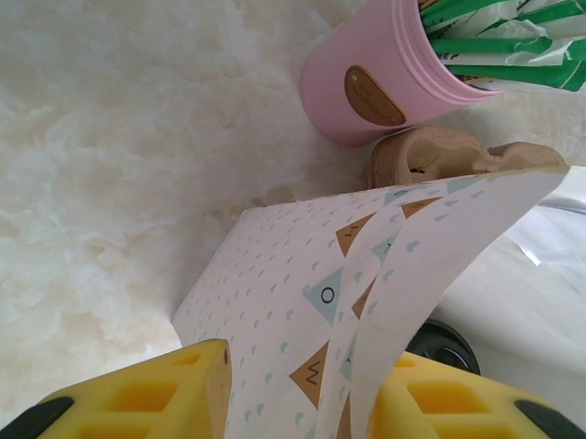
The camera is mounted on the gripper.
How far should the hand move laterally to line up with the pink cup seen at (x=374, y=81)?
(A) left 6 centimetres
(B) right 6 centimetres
B
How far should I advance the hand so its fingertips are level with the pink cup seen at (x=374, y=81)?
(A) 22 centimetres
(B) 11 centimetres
A
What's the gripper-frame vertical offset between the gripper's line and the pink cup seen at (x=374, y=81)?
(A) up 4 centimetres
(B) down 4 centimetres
A
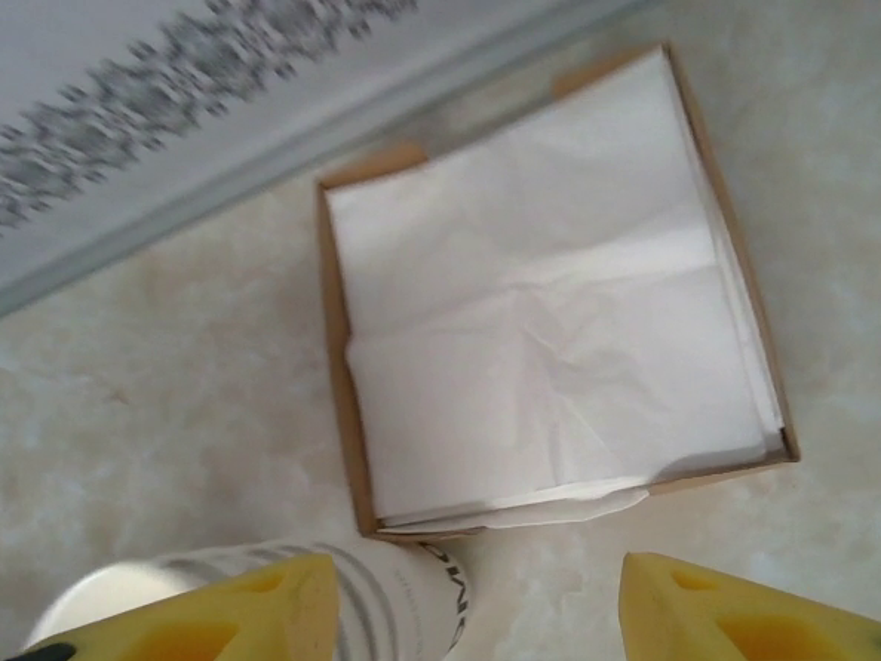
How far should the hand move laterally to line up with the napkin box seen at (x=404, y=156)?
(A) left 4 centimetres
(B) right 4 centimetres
A
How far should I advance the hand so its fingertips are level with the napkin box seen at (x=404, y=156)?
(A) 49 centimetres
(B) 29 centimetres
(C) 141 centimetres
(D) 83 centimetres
B
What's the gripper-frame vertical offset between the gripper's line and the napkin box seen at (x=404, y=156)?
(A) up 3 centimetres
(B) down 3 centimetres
A
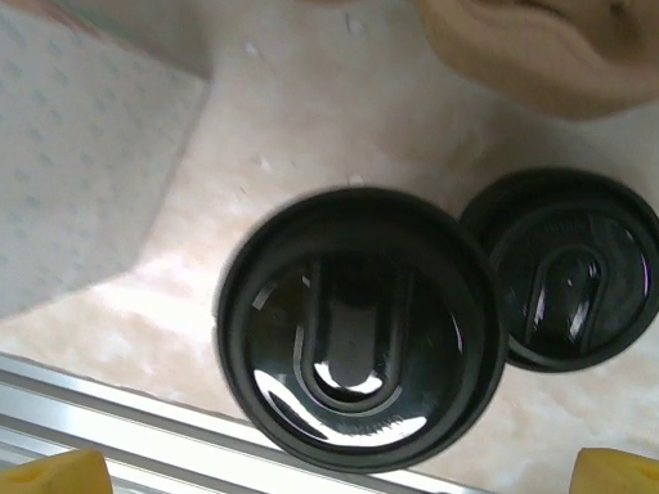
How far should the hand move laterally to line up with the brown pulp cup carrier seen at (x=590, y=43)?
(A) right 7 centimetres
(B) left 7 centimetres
A
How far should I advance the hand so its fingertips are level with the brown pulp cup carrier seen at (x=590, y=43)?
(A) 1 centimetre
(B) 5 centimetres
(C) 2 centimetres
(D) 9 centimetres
D
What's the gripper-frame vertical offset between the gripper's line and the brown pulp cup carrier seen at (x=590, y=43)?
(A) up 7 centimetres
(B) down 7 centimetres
A
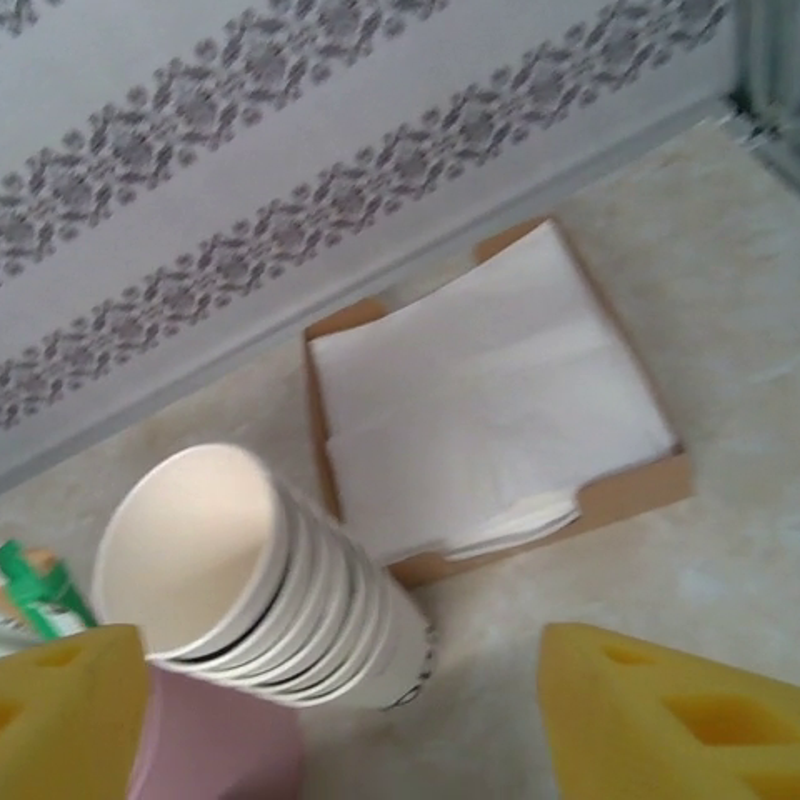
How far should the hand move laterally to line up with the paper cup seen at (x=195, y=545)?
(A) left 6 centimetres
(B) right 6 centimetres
A
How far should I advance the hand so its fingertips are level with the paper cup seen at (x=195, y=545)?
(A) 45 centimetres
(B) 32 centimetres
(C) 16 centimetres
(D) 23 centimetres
C
